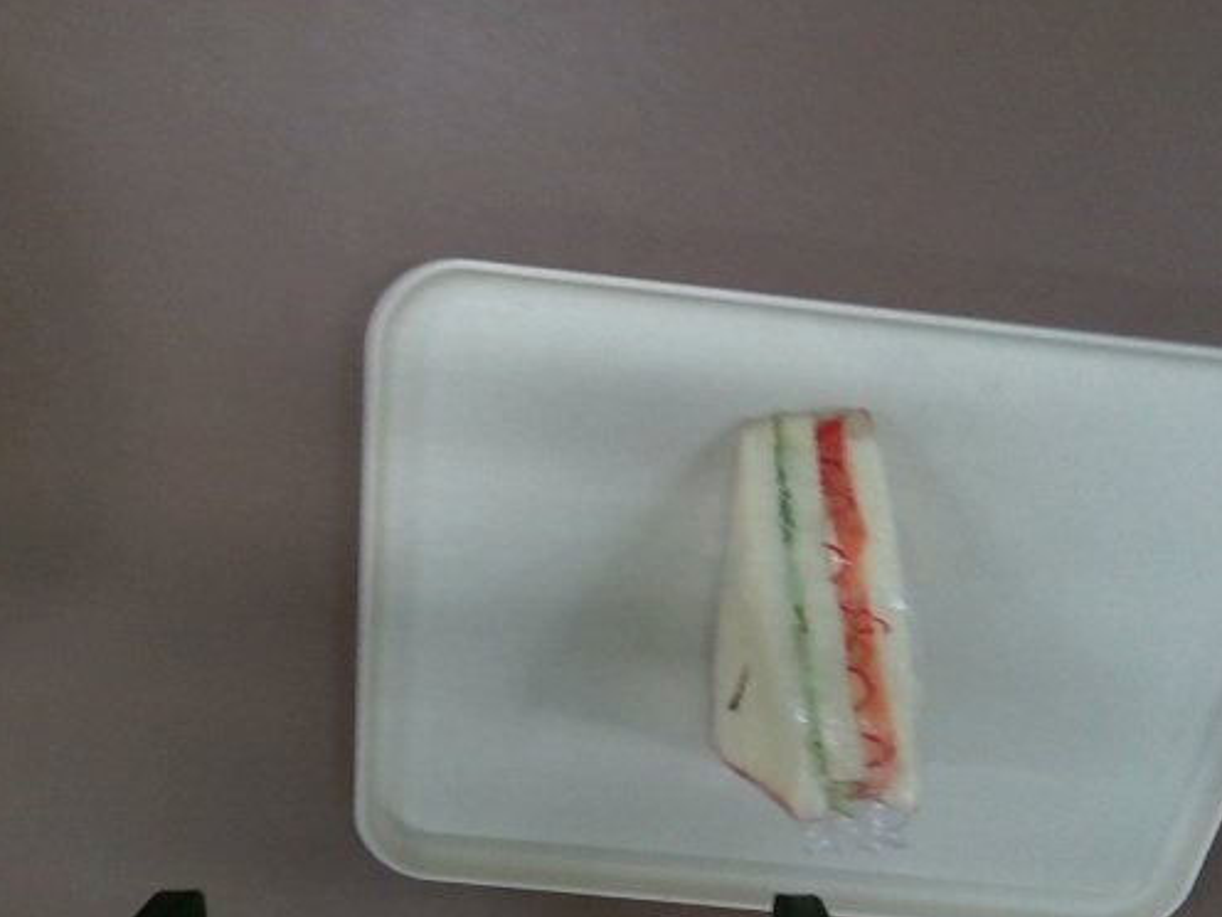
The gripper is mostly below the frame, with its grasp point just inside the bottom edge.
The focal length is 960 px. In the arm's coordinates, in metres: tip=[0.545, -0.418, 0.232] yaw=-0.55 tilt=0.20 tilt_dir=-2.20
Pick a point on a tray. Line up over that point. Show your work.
Tray: pixel (1122, 511)
Spot straight below the gripper: (542, 523)
Gap right in the picture ≈ 0.225 m
Gap up in the picture ≈ 0.004 m
Picture right, in the arm's axes = (cos(yaw), sin(yaw)) = (cos(-0.55), sin(-0.55)) = (0.853, -0.523)
Picture up, in the arm's axes = (-sin(yaw), cos(yaw)) = (0.523, 0.853)
Move = gap right · picture right + gap up · picture up = 0.225 · (0.853, -0.523) + 0.004 · (0.523, 0.853) = (0.194, -0.114) m
Target = tip + move = (0.545, -0.418) + (0.194, -0.114) = (0.739, -0.532) m
Length of the move = √(0.194² + (-0.114)²) = 0.225 m
Already lined up (within 0.02 m)? 0.225 ≥ 0.02, so no
